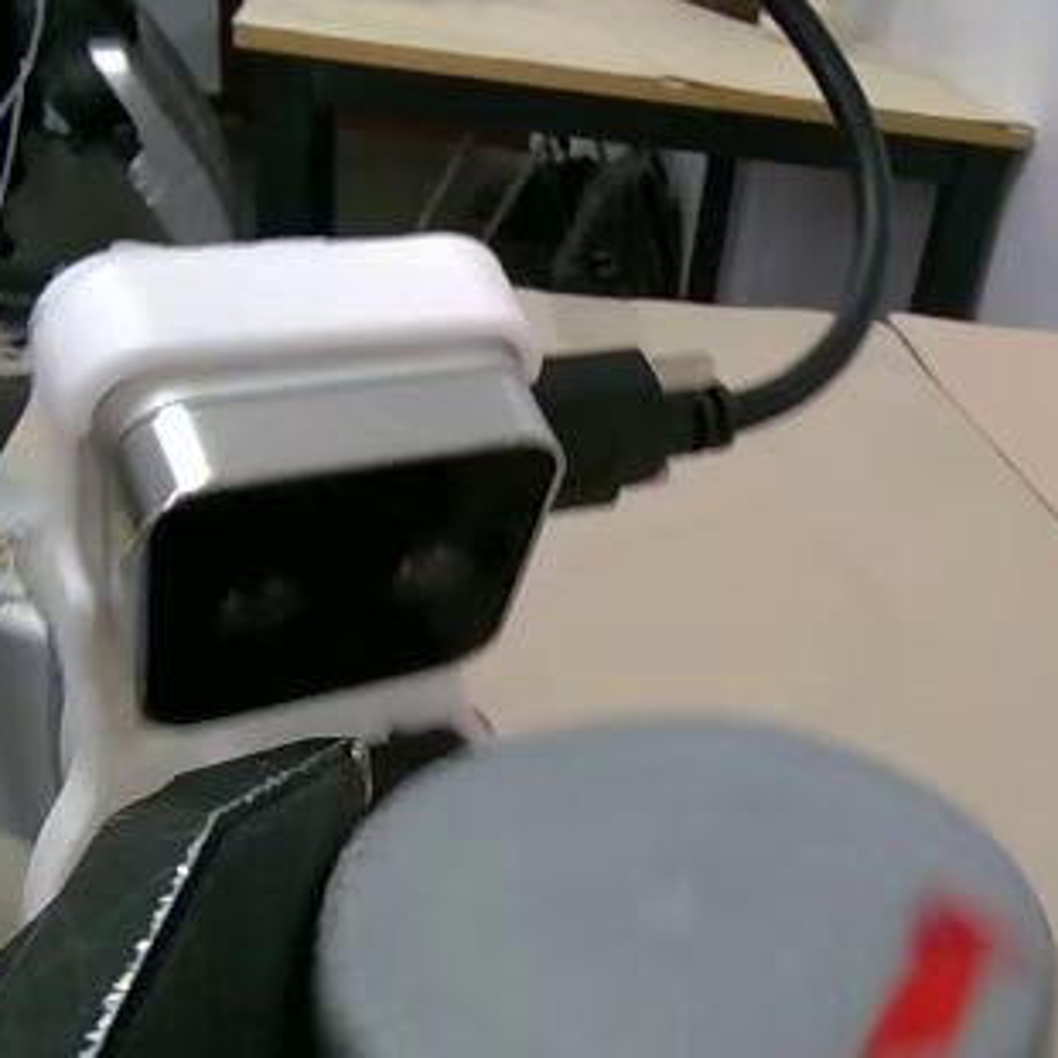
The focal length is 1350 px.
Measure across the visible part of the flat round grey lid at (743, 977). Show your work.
True size: about 4.9 cm
Edge pixels: (319, 977), (1049, 977)
Size in pixels = 1049 - 319 = 730 px
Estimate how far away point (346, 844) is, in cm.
9.3
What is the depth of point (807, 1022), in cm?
8.1
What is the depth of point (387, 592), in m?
0.14
